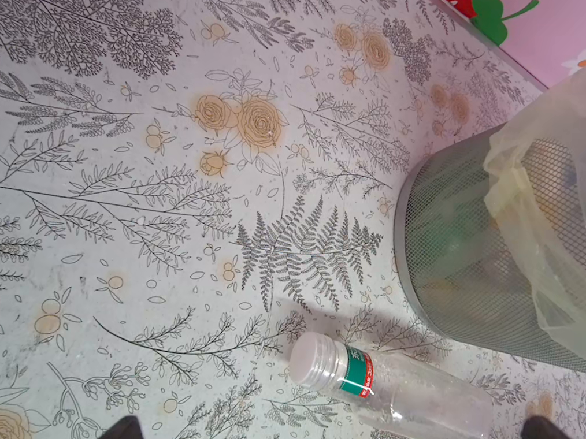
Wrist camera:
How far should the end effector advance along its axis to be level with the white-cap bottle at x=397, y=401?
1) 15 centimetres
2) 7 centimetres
1) 15 centimetres
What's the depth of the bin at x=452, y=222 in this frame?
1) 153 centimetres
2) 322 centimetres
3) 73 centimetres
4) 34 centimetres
4) 34 centimetres
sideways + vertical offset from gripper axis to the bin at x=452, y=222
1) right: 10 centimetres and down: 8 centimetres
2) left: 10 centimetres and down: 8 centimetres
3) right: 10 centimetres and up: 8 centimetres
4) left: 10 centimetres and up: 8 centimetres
1) right: 10 centimetres and down: 8 centimetres
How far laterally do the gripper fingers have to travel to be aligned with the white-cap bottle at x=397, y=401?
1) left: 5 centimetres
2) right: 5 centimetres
2) right: 5 centimetres
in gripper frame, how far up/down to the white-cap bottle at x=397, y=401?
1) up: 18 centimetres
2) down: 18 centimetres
2) down: 18 centimetres
